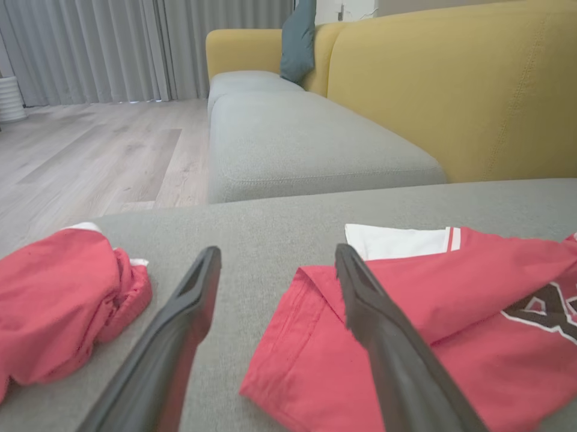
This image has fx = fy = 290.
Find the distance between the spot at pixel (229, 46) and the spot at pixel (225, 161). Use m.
2.3

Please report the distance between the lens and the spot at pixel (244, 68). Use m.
2.6

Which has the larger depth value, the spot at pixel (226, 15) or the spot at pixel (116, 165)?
spot at pixel (226, 15)

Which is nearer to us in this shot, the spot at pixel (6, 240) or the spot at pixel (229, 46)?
spot at pixel (6, 240)

